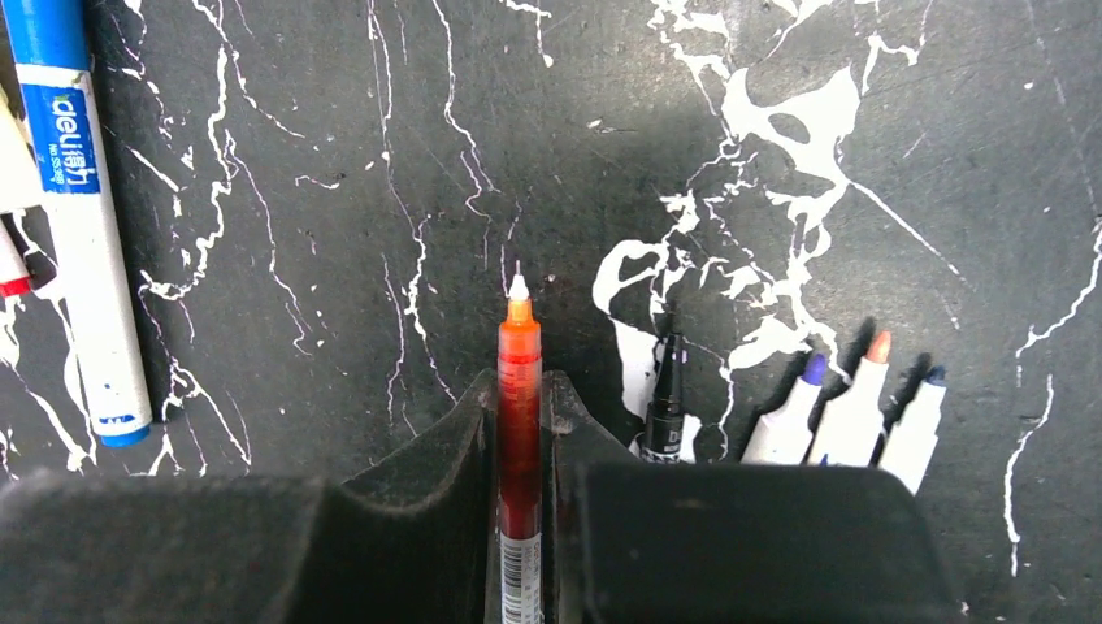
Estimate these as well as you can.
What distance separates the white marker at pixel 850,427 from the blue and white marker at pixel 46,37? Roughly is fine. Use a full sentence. In the real scene, the white marker at pixel 850,427 and the blue and white marker at pixel 46,37 are separated by 9 inches, point to point.
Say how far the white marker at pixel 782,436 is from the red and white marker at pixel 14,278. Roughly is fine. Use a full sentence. Between the white marker at pixel 782,436 and the red and white marker at pixel 14,278, the distance is 9 inches.
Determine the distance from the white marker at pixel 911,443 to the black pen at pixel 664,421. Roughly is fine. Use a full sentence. Measured point to point, the white marker at pixel 911,443 and the black pen at pixel 664,421 are 2 inches apart.
